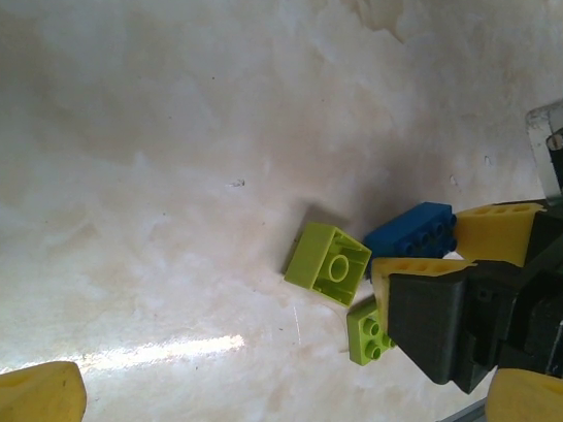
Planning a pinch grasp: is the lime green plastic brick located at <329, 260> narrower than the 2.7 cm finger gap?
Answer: Nope.
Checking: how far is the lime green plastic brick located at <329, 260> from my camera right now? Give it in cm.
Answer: 19.3
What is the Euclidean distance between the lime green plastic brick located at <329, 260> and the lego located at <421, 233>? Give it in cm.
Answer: 6.8
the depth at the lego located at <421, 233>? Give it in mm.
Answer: 229
